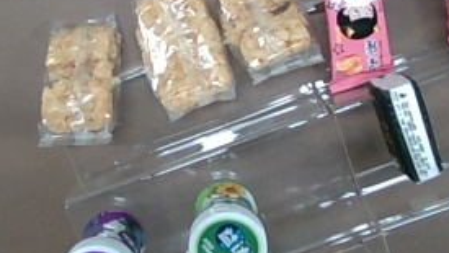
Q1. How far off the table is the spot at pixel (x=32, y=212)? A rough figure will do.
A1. Relative to the table, the height of the spot at pixel (x=32, y=212) is 0.00 m.

